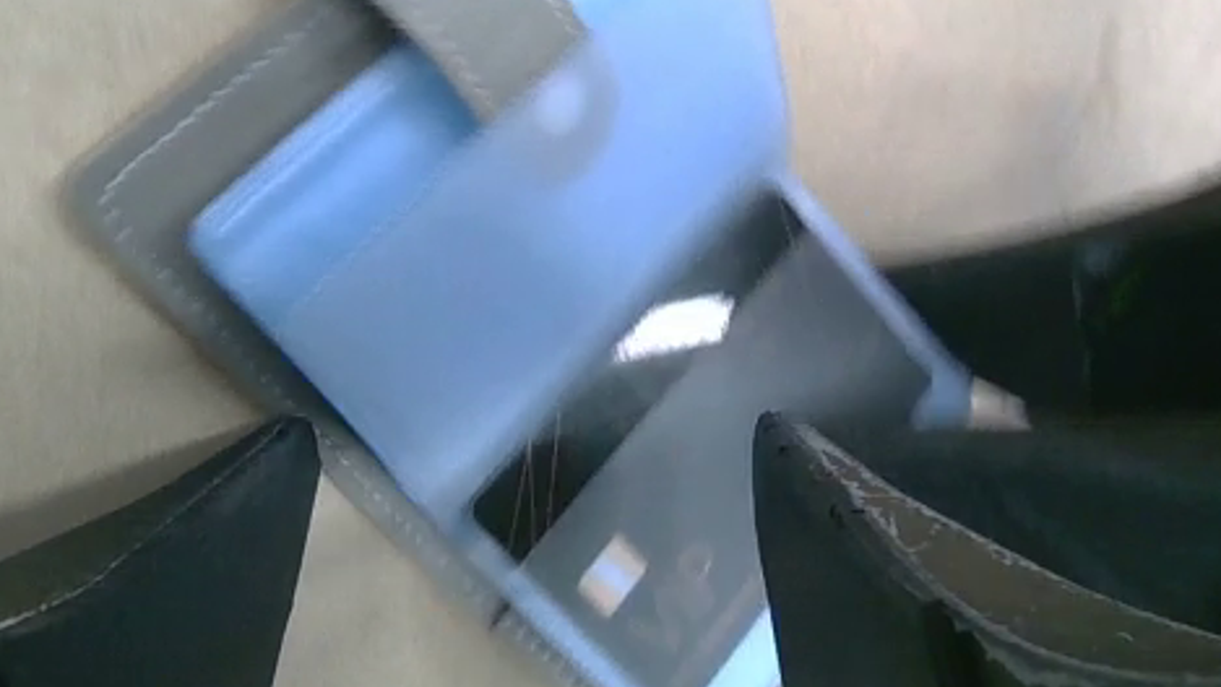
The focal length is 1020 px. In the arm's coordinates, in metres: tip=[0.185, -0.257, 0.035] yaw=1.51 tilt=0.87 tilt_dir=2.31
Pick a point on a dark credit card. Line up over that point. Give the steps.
Dark credit card: pixel (652, 506)
Going straight down, the gripper lands at: (489, 415)
Error right in the image ≈ 0.034 m
Error up in the image ≈ -0.025 m
Image right, in the arm's axes = (cos(yaw), sin(yaw)) = (cos(1.51), sin(1.51)) = (0.061, 0.998)
Image up, in the arm's axes = (-sin(yaw), cos(yaw)) = (-0.998, 0.061)
Move = error right * image right + error up * image up = 0.034 * (0.061, 0.998) + (-0.025) * (-0.998, 0.061) = (0.027, 0.032) m
Goal = tip + move = (0.185, -0.257) + (0.027, 0.032) = (0.212, -0.225) m
Distance to move = sqrt(0.027^2 + 0.032^2) = 0.042 m
Lined up already (within 0.02 m)? 0.042 >= 0.02, so no
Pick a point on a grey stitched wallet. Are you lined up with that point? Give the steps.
Grey stitched wallet: pixel (212, 191)
Going straight down, the gripper lands at: (489, 415)
Error right in the image ≈ -0.035 m
Error up in the image ≈ 0.038 m
Image right, in the arm's axes = (cos(yaw), sin(yaw)) = (cos(1.51), sin(1.51)) = (0.061, 0.998)
Image up, in the arm's axes = (-sin(yaw), cos(yaw)) = (-0.998, 0.061)
Move = error right * image right + error up * image up = -0.035 * (0.061, 0.998) + 0.038 * (-0.998, 0.061) = (-0.040, -0.033) m
Goal = tip + move = (0.185, -0.257) + (-0.040, -0.033) = (0.145, -0.290) m
Distance to move = sqrt((-0.040)^2 + (-0.033)^2) = 0.052 m
Lined up (within 0.02 m)? 0.052 >= 0.02, so no
